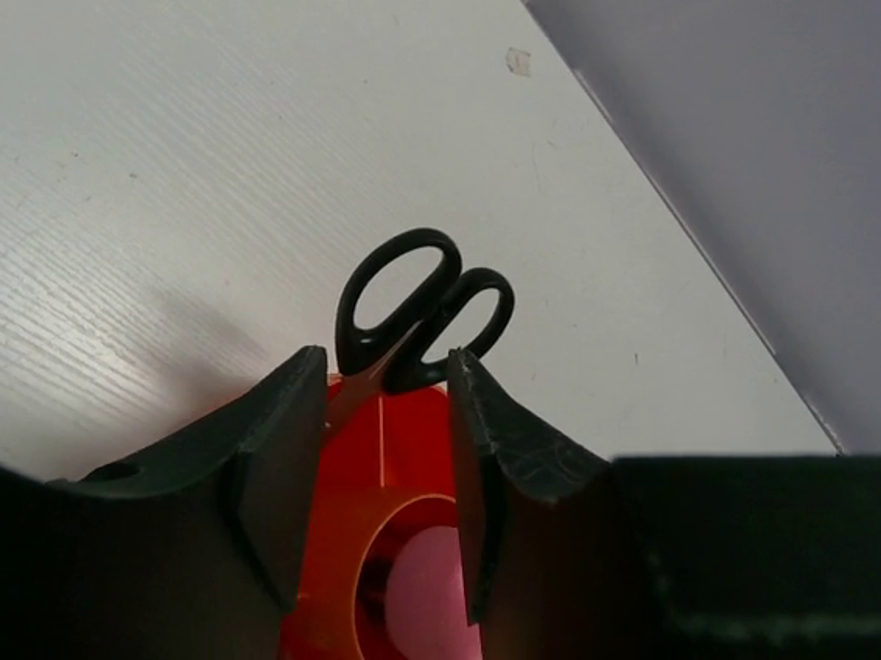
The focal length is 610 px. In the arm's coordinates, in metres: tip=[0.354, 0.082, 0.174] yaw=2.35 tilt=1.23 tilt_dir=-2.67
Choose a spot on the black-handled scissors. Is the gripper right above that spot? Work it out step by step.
Black-handled scissors: at (379, 357)
Where the gripper would land: (155, 393)
Offset right in the picture ~ 0.033 m
Offset up in the picture ~ 0.008 m
Picture right, in the arm's axes = (cos(yaw), sin(yaw)) = (cos(2.35), sin(2.35)) = (-0.703, 0.711)
Picture up, in the arm's axes = (-sin(yaw), cos(yaw)) = (-0.711, -0.703)
Move = offset right * picture right + offset up * picture up = 0.033 * (-0.703, 0.711) + 0.008 * (-0.711, -0.703) = (-0.029, 0.018) m
Target = tip + move = (0.354, 0.082) + (-0.029, 0.018) = (0.325, 0.100) m
Distance to move = sqrt((-0.029)**2 + 0.018**2) = 0.034 m
Lined up (within 0.02 m)? 0.034 >= 0.02, so no
